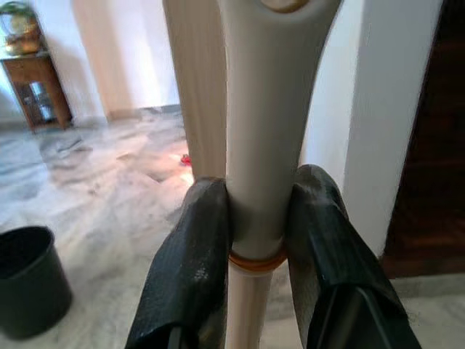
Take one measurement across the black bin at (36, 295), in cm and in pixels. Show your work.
Physical size ≈ 32.4 cm
Edge pixels: (36, 226), (36, 335)
Apparent size = 335 − 226 = 109 px
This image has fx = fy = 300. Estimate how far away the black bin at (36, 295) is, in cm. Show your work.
Depth = focal length × physical size / apparent size = 300 × 32.4 / 109 = 89.2 cm
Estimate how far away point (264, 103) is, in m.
0.067
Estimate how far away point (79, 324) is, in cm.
91.6
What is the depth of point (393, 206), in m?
0.739
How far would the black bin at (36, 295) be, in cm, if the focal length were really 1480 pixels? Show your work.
Depth = focal length × physical size / apparent size = 1480 × 32.4 / 109 = 439.9 cm
